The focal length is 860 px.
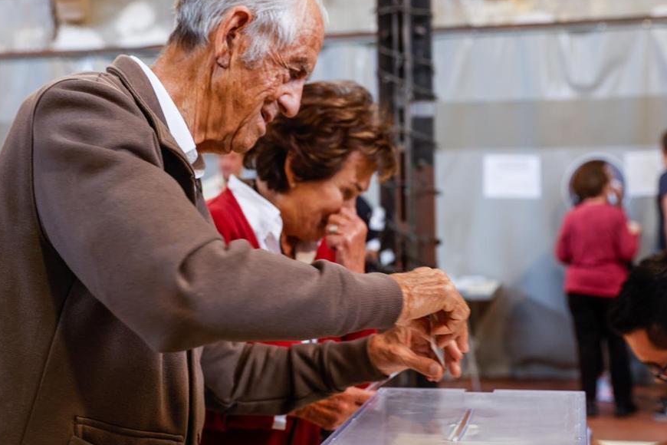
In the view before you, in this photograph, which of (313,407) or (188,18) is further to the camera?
(313,407)

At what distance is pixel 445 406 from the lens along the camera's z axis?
4.65ft

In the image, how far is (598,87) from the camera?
584cm

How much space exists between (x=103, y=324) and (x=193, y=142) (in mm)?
292

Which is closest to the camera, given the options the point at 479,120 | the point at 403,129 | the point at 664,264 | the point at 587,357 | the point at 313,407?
the point at 313,407

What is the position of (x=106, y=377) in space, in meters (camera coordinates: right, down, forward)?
(-0.28, 0.19, 1.07)

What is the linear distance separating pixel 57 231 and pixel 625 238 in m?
4.55

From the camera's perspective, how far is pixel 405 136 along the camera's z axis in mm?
2512

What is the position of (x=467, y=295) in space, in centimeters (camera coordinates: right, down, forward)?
(88, 48, 563)

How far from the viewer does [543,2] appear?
642 centimetres

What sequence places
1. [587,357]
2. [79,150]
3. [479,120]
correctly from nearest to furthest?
[79,150] < [587,357] < [479,120]

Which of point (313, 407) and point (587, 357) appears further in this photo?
point (587, 357)

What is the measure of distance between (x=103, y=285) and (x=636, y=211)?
5424 mm

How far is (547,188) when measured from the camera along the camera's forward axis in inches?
235

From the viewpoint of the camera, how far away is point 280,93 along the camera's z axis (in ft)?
4.12

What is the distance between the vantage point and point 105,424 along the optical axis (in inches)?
42.5

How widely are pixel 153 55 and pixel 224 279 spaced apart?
540 cm

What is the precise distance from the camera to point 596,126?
5859 millimetres

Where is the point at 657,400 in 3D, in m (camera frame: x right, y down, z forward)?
(2.09, 1.15, 5.47)

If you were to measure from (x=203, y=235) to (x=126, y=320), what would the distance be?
119mm

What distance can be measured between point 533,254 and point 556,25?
1.58 metres

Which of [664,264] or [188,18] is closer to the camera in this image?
[188,18]

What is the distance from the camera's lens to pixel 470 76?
19.5 feet
